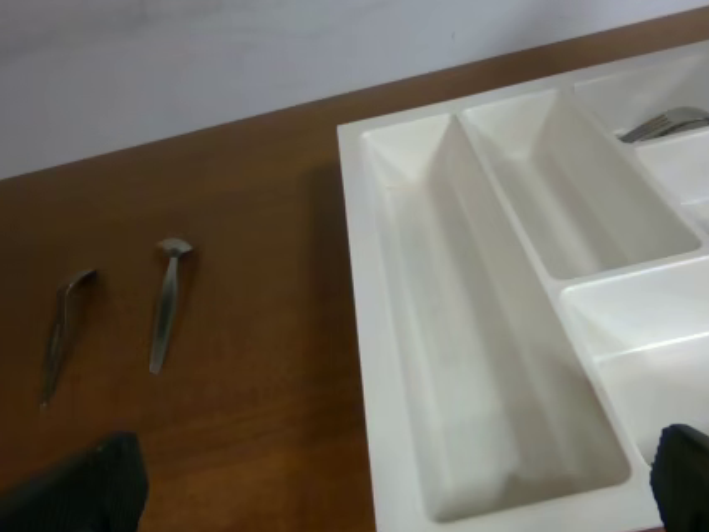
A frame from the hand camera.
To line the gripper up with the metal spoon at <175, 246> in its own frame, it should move 0.175 m to the left and 0.095 m down.
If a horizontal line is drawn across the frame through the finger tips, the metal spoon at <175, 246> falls above it.
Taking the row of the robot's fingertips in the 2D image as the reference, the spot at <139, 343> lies above it.
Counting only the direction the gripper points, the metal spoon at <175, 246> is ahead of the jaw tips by 0.304 m.
